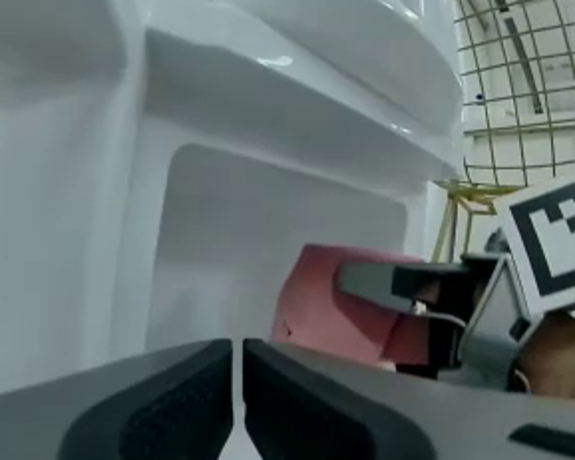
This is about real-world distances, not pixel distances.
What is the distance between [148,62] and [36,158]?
0.07 meters

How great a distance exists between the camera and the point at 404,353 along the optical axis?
0.21 metres

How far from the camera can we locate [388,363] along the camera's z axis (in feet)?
0.71

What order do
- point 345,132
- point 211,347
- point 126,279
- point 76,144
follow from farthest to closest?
1. point 345,132
2. point 126,279
3. point 211,347
4. point 76,144

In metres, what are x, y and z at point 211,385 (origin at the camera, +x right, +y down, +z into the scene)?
(-0.023, 0.052, 0.092)

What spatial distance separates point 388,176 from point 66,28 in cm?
24.9

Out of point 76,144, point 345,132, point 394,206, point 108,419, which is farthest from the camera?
point 394,206

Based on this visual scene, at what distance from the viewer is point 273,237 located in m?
0.38

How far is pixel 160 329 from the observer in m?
0.31

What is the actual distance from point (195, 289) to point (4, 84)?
11.52 inches

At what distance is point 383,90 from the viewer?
0.561ft

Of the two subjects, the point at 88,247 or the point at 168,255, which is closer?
the point at 88,247

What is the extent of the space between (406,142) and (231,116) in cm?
12.2

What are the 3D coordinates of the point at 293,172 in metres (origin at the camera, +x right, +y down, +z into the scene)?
(0.004, -0.038, 0.198)

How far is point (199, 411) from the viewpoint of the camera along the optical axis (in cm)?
8.4

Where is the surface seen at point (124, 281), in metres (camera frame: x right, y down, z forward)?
(-0.077, 0.027, 0.130)

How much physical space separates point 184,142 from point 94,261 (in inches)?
3.14

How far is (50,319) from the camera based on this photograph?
0.08 meters

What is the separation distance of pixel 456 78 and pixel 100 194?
0.23 meters

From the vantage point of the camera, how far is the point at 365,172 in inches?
9.36

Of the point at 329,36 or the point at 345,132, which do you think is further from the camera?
the point at 345,132

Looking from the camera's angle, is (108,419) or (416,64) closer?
(108,419)

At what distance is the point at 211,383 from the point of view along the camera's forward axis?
9.2 cm
